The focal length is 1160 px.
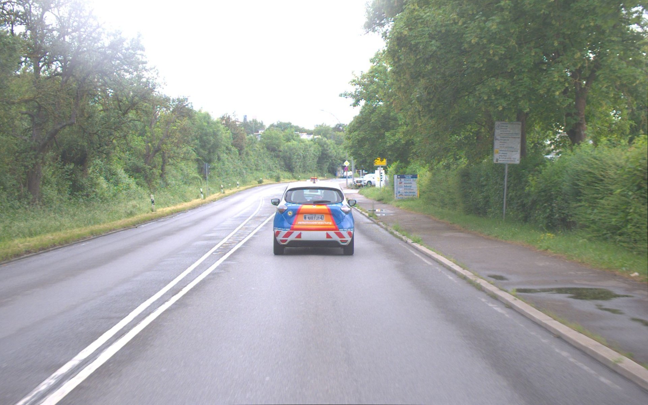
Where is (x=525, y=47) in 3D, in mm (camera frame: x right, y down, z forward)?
(5250, -4013, 30195)

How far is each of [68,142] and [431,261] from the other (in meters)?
35.3

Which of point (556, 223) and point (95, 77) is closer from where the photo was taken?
point (556, 223)

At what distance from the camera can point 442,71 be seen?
31421 millimetres

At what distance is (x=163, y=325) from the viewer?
452 inches

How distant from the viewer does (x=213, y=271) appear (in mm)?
18780

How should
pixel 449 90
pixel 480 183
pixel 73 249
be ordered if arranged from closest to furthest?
pixel 73 249 → pixel 449 90 → pixel 480 183

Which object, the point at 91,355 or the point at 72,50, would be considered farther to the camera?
the point at 72,50

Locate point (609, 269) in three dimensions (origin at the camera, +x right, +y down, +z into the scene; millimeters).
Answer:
(4471, 1036, 18147)

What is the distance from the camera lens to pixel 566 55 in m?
32.6

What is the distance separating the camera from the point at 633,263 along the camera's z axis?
18.2 meters

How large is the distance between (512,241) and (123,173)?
43.6 m

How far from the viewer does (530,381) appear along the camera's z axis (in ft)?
28.5

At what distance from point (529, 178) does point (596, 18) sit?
247 inches

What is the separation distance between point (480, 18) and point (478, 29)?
5.00 ft

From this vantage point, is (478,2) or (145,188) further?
(145,188)

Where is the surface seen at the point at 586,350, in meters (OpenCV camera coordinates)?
(2.35, 1.32, 10.37)

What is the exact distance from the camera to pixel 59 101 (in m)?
37.1

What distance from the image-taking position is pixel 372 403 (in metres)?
7.74

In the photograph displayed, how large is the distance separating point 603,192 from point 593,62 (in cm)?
858

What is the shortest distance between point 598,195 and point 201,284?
12.2 metres

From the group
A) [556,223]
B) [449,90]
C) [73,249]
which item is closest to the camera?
[73,249]

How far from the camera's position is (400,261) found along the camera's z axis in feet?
68.2
